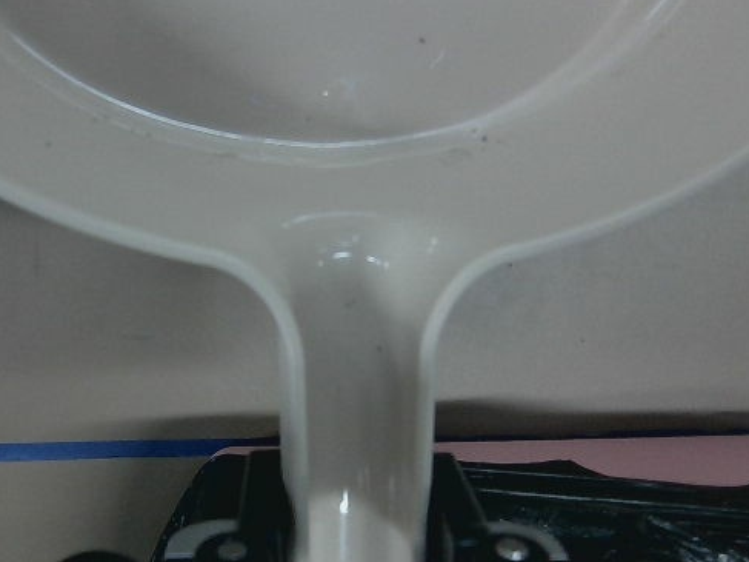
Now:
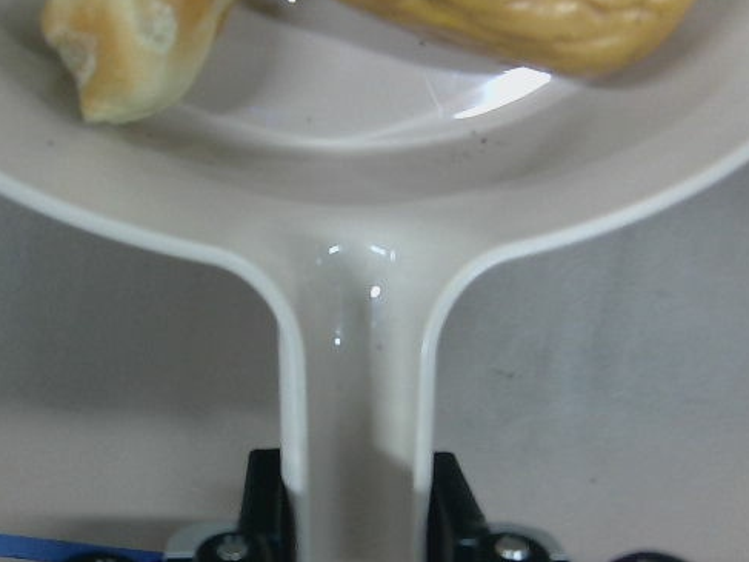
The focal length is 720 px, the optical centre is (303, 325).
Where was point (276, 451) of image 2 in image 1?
on the gripper
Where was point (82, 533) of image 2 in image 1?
[166, 429]
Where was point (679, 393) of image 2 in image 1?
[656, 241]
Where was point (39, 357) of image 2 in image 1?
[103, 295]
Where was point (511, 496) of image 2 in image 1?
[518, 347]
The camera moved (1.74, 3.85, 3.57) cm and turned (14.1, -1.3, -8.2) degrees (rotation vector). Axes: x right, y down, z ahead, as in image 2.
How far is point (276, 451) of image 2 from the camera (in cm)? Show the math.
In image 1: it moves with the camera, so can't triangulate
Estimated depth ≈ 14.9 cm
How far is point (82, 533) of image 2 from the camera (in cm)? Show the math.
In image 1: (166, 429)
Lens distortion: small
Without the rotation = (166, 429) rotated by (-14.1, 1.3, 8.2) degrees = (147, 597)
Disparity in x = 147 - 82 = 65 px
Pixels from centre = 147 - 303 = -156 px
Depth = (focal length · move right - pixels from centre · move ahead) / disparity = (720 · 1.74 - (-156) · 3.57) / 65 = (1252.8 - (-556.92)) / 65 = 1809.72 / 65 = 27.8 cm
